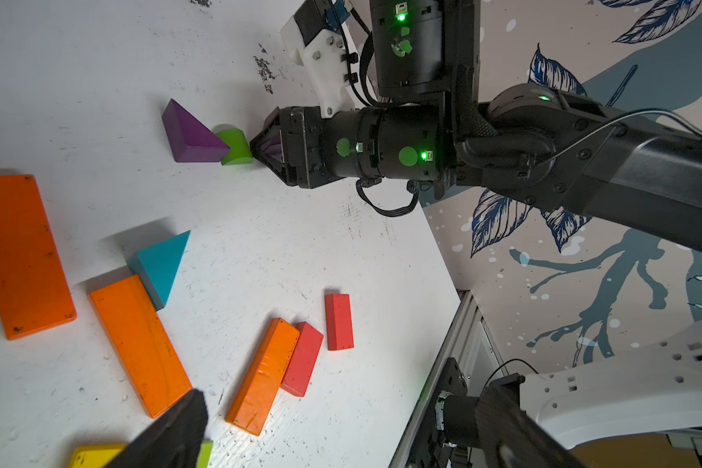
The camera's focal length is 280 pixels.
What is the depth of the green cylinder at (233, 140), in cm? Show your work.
True size ≈ 3.6 cm
Endpoints: (231, 128), (237, 164)
Apparent size = sqrt((237 - 231)^2 + (164 - 128)^2) = 36 px
Distance from the camera = focal length * true size / apparent size = 280 * 3.6 / 36 = 28.0 cm
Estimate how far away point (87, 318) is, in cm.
18.7
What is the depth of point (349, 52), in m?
0.25
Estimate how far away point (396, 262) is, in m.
0.48
